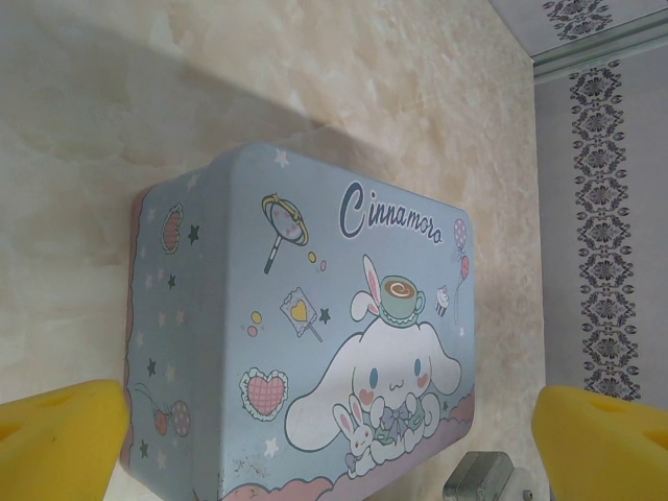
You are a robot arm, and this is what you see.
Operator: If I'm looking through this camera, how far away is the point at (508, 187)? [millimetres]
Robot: It's 530 mm away.
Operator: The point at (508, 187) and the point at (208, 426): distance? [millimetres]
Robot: Around 510 mm.
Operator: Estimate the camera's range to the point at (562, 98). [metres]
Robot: Close to 0.691 m.
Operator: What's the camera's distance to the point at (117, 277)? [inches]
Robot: The depth is 6.6 in.
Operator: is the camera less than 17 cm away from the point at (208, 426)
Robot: yes
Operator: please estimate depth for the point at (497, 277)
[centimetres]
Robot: 48.0 cm from the camera.
